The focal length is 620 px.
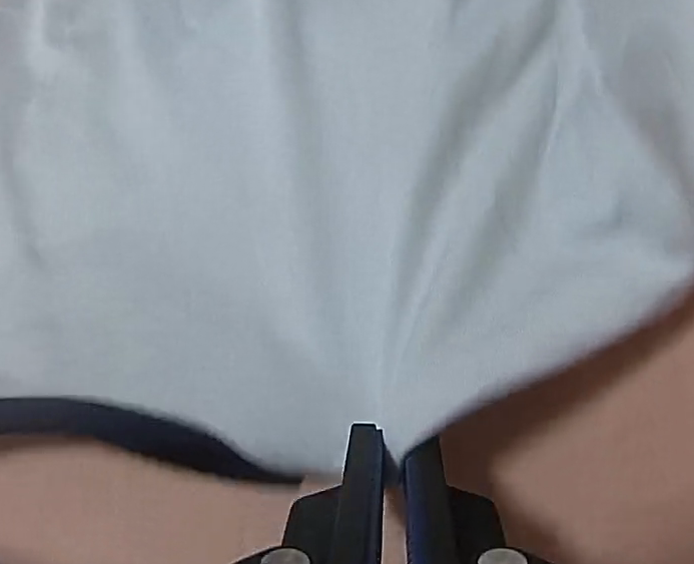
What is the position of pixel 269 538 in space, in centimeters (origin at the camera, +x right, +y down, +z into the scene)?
(-2.1, 6.6, 14.9)

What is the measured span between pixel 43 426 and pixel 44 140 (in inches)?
5.43

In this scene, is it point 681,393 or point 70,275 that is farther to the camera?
point 70,275

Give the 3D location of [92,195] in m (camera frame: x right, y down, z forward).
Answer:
(-0.099, -0.033, 0.224)

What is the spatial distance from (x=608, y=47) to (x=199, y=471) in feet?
0.536

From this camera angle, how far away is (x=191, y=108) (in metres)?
0.219

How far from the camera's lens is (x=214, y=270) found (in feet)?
0.603

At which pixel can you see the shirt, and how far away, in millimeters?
[347, 107], 185 millimeters

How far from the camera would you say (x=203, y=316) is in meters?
0.179

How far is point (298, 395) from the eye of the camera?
15.5 cm

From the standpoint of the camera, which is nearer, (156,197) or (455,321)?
(455,321)

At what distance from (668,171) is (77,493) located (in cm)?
19.7

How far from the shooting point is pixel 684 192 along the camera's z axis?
0.129 metres

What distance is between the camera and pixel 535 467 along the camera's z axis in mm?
130

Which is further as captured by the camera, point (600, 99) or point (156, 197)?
point (156, 197)

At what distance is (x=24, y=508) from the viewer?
189 millimetres

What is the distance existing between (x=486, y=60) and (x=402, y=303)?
0.247 ft

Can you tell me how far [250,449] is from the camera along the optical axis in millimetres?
155
